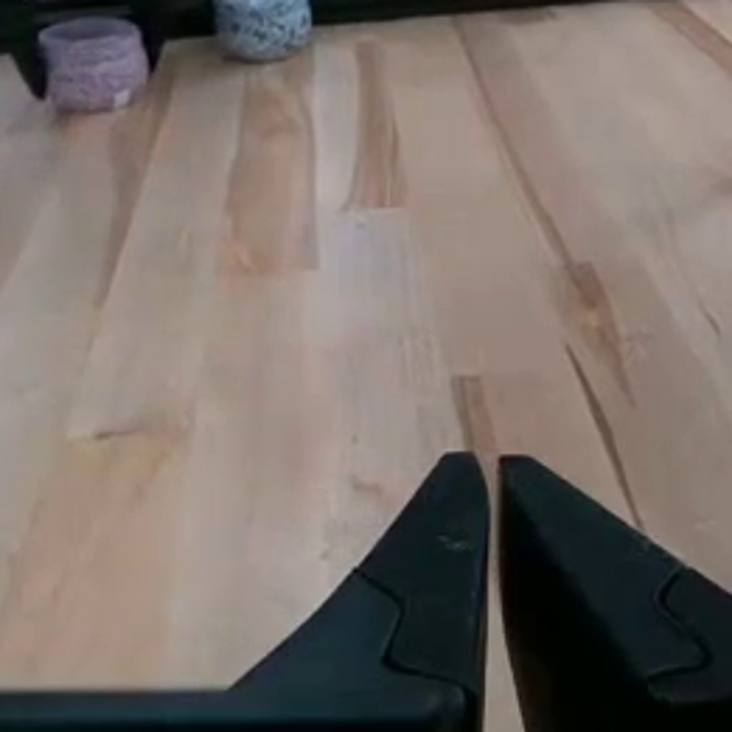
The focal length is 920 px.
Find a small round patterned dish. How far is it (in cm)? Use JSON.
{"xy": [259, 7], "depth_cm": 57.5}
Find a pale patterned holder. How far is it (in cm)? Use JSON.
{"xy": [96, 60], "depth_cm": 51.6}
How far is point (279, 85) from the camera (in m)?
0.552
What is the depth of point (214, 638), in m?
0.237
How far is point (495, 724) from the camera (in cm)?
21.3
